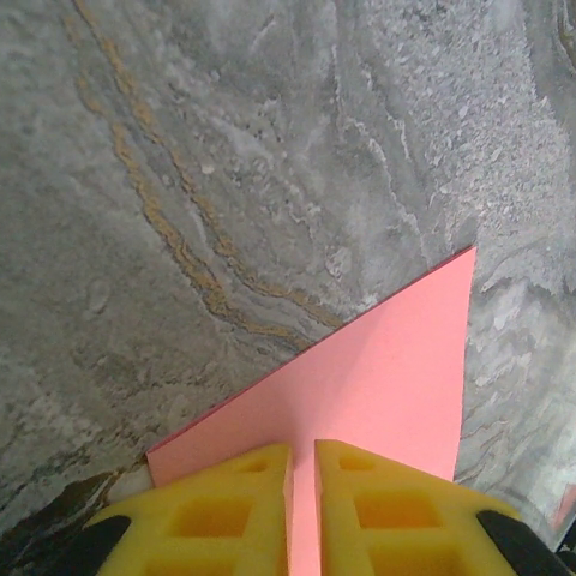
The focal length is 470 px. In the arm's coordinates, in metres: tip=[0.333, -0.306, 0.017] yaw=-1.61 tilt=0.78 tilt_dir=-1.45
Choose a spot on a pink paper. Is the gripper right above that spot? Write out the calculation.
Pink paper: pixel (378, 387)
Going straight down, the gripper lands at: (289, 459)
Gap right in the picture ≈ 0.030 m
Gap up in the picture ≈ 0.004 m
Picture right, in the arm's axes = (cos(yaw), sin(yaw)) = (cos(-1.61), sin(-1.61)) = (-0.039, -0.999)
Picture up, in the arm's axes = (-sin(yaw), cos(yaw)) = (0.999, -0.039)
Move = gap right × picture right + gap up × picture up = 0.030 × (-0.039, -0.999) + 0.004 × (0.999, -0.039) = (0.003, -0.030) m
New position = tip + move = (0.333, -0.306) + (0.003, -0.030) = (0.336, -0.336) m
Distance to move = √(0.003² + (-0.030)²) = 0.030 m
Lined up (within 0.02 m)? 0.030 ≥ 0.02, so no
